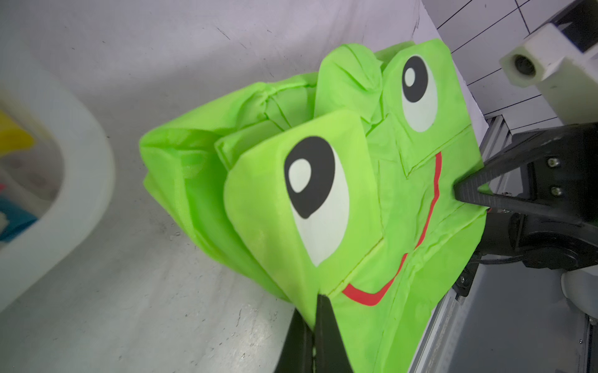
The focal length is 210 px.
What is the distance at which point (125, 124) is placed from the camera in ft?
0.54

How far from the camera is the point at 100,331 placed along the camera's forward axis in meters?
0.15

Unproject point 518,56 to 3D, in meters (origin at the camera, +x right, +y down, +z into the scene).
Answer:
(0.161, -0.092, 0.157)

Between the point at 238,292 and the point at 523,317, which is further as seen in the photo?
the point at 523,317

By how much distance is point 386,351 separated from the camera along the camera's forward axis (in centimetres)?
14.9

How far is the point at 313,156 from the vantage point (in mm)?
88

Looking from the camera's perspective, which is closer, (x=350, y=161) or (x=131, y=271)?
(x=350, y=161)

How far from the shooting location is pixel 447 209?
184 millimetres

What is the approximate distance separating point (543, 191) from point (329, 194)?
0.19m

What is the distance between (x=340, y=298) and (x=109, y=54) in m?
0.24

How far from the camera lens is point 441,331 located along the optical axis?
303 millimetres

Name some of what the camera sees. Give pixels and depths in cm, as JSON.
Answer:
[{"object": "raincoat", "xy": [323, 194], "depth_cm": 9.5}]

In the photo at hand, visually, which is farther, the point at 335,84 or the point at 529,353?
the point at 529,353

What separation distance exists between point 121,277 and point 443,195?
0.26 metres

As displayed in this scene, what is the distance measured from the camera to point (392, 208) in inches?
5.78

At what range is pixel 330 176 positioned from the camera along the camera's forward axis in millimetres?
98

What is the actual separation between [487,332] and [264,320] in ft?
1.31

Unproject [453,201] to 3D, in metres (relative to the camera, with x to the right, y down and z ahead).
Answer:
(0.132, 0.013, 0.186)
